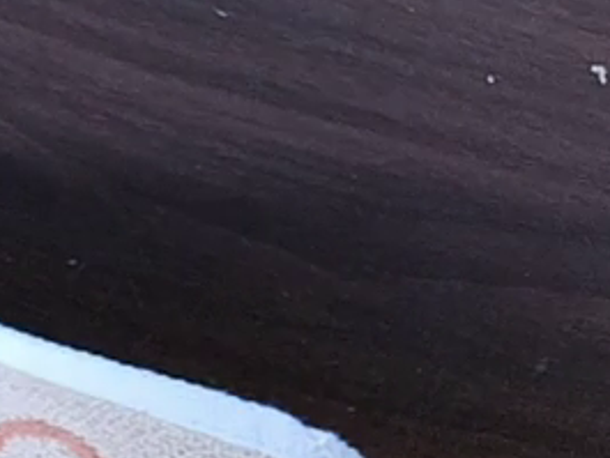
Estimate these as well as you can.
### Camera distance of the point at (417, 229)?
19.7 cm

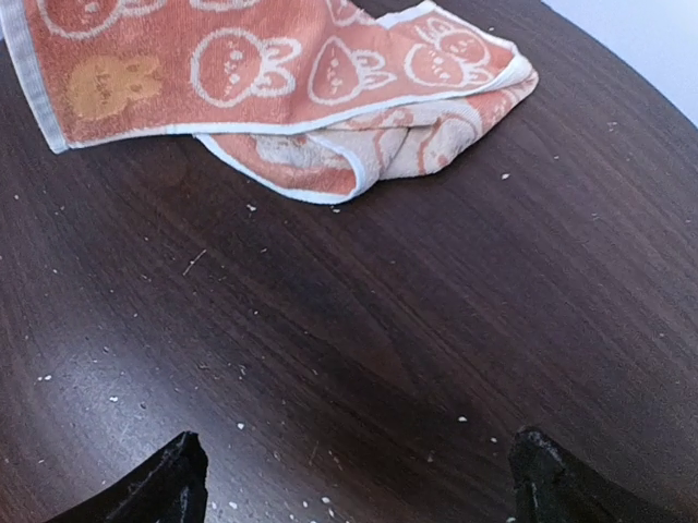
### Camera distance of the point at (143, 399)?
15.9 cm

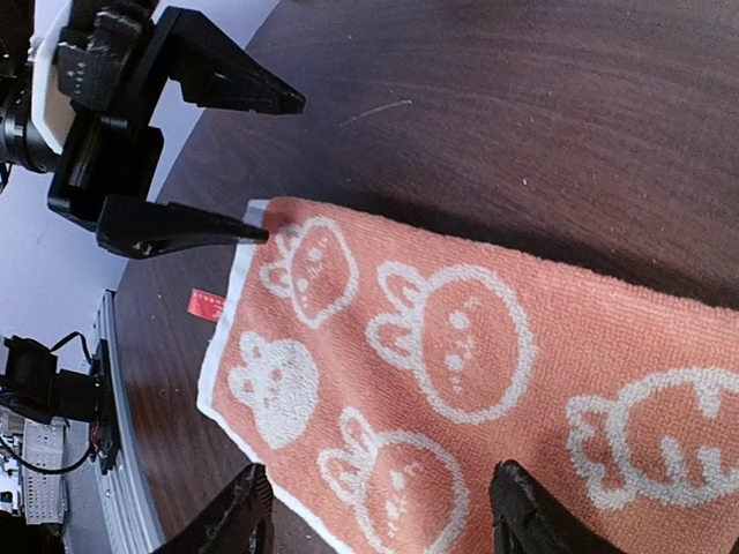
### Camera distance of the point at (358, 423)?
13.6 cm

